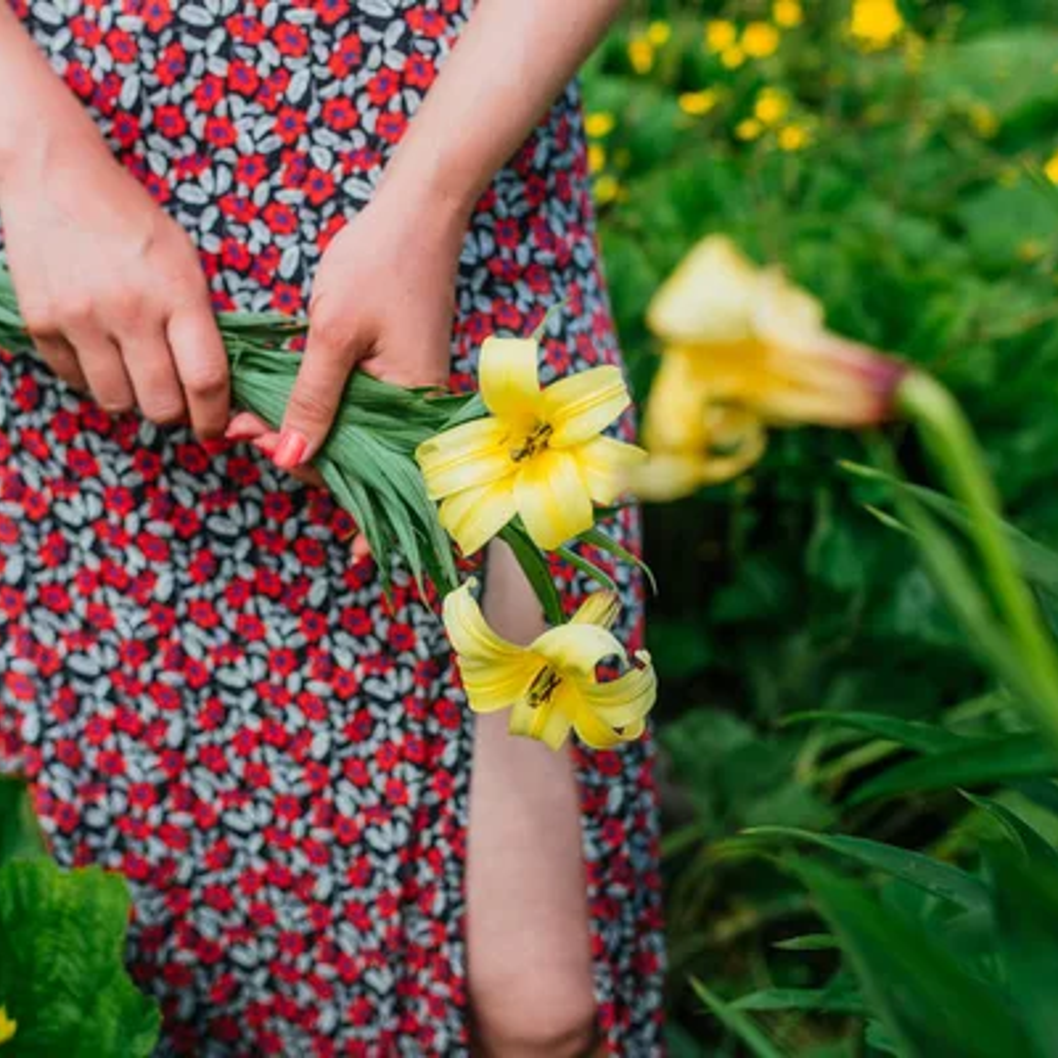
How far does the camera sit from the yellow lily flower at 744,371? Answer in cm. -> The depth is 80.1 cm.
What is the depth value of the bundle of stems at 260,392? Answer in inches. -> 50.9 in.
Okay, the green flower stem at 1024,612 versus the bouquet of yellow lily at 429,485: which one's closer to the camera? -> The green flower stem is closest.
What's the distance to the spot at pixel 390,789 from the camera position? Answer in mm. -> Looks like 1468 mm.
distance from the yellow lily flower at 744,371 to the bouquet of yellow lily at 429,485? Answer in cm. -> Looks like 28.9 cm.
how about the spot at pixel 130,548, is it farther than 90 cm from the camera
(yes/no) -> yes
